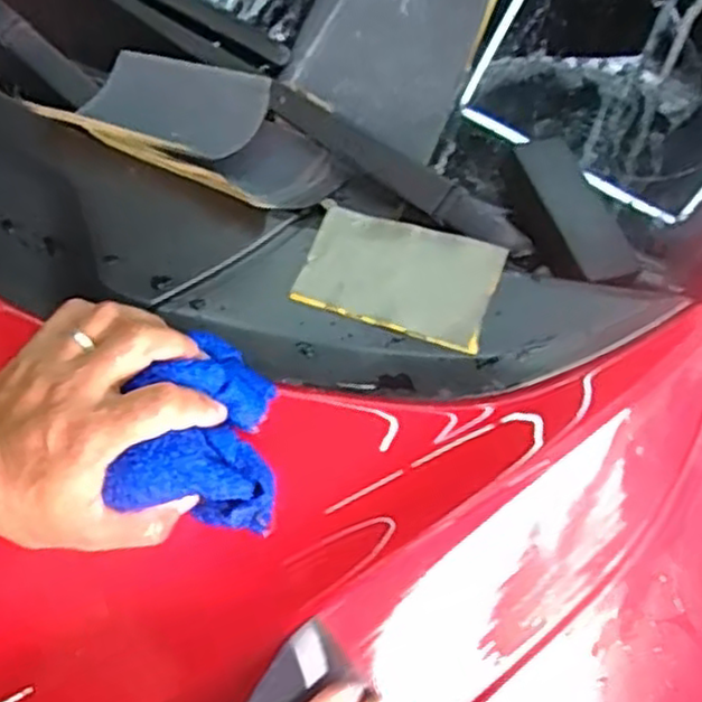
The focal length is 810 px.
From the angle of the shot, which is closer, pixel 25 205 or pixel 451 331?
pixel 451 331

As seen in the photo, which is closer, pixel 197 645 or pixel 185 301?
pixel 197 645

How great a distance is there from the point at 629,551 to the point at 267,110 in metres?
0.39

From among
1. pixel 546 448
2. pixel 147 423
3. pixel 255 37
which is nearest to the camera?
pixel 147 423

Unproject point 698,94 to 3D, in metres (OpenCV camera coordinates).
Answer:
(0.235, -0.172, 0.559)

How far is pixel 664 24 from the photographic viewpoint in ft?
1.88

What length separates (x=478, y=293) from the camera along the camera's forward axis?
1.602 ft

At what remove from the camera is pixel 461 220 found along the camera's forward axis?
52.8 centimetres

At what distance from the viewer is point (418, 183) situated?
21.89 inches

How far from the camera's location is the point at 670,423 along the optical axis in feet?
1.53

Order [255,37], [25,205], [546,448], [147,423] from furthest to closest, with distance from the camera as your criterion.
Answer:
[255,37] > [25,205] > [546,448] > [147,423]

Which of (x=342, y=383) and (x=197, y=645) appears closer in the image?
(x=197, y=645)

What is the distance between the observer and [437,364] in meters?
0.48

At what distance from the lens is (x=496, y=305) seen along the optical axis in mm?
485

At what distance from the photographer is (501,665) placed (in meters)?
0.45

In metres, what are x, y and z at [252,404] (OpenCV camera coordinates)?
(-0.056, 0.032, 0.464)

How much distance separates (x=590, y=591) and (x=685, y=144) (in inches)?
11.92

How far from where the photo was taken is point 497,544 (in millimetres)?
452

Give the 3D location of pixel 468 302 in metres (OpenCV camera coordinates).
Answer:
(0.070, -0.028, 0.487)

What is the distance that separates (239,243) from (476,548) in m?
0.24

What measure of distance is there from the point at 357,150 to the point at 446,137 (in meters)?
0.06

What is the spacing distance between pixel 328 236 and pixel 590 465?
0.21m

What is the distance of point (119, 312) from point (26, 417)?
0.241 feet
